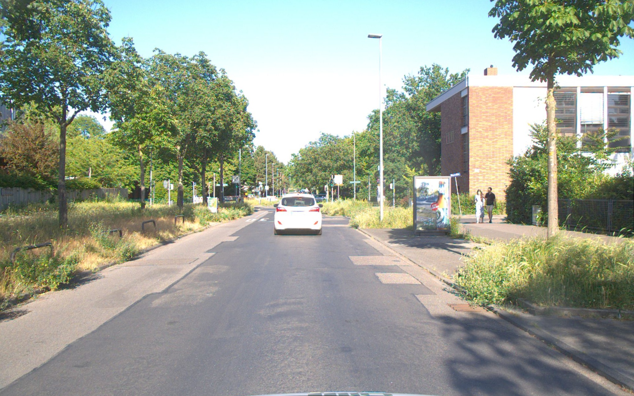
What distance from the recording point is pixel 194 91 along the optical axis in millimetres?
31460

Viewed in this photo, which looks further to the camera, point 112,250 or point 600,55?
point 112,250

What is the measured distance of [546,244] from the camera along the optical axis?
27.4 feet

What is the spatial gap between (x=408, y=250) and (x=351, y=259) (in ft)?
8.55

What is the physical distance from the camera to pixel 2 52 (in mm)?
9641

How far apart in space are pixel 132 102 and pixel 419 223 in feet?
34.0

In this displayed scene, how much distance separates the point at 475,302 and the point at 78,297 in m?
6.06

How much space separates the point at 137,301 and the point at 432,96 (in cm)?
5459

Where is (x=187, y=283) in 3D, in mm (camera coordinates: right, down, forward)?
(-2331, 1464, 9201)

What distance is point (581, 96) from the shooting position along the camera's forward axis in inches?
1675

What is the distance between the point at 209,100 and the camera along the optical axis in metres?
30.7

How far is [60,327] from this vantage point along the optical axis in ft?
21.1

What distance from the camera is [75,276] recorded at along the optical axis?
9.54 metres

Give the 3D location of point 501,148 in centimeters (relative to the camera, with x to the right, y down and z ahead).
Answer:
(1414, -348, 4218)

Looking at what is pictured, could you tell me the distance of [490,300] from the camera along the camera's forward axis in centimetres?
771

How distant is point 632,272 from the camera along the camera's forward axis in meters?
6.78

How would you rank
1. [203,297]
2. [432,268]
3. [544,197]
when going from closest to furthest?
[203,297] < [432,268] < [544,197]

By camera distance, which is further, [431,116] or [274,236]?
[431,116]

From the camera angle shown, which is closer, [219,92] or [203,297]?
[203,297]

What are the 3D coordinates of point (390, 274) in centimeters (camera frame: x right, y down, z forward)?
(134, 148, 1037)

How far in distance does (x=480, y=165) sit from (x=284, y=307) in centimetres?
3726

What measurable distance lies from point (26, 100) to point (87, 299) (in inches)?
394

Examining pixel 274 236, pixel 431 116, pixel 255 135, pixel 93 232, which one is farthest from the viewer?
pixel 431 116
